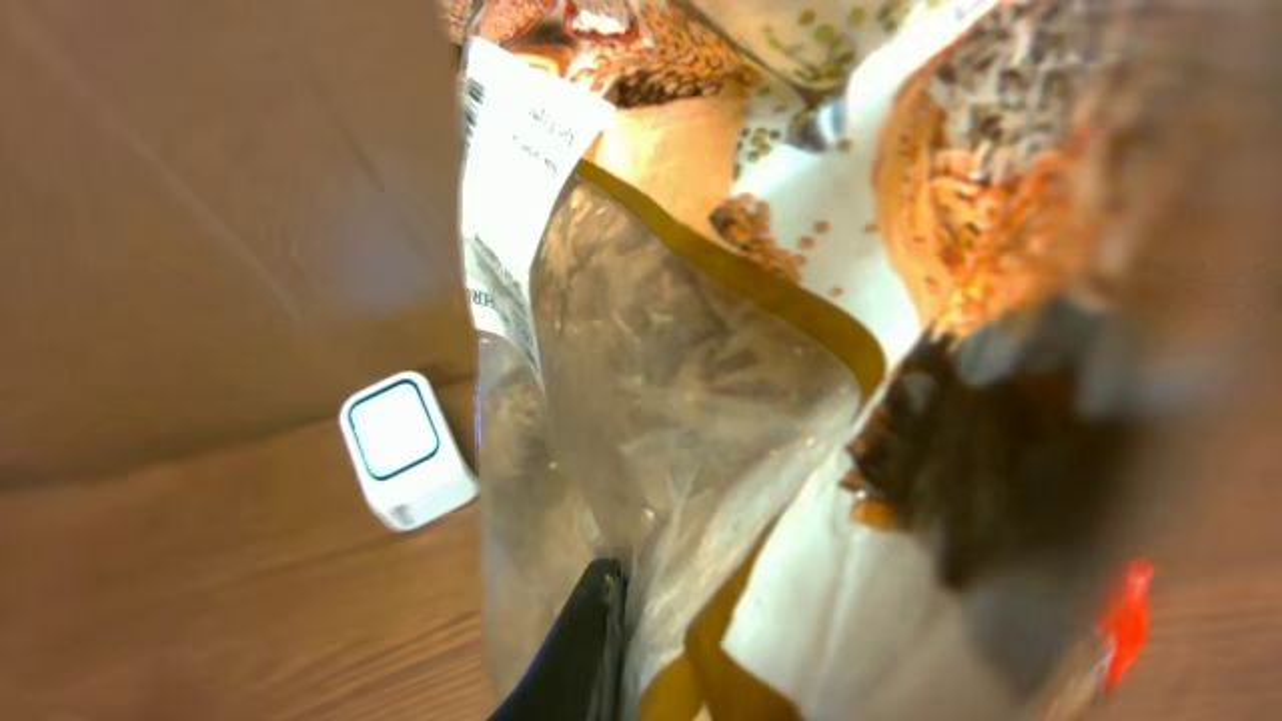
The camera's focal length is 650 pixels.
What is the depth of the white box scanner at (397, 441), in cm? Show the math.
Real size ≈ 14.3 cm
Endpoints: (371, 385), (434, 519)
Size in pixels = √((434 - 371)² + (519 - 385)²) = 148 px
Distance = focal length · real size / size in pixels = 650 · 14.3 / 148 = 62.8 cm
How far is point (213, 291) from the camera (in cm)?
58.4
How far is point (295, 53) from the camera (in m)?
0.44
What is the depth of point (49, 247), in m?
0.53
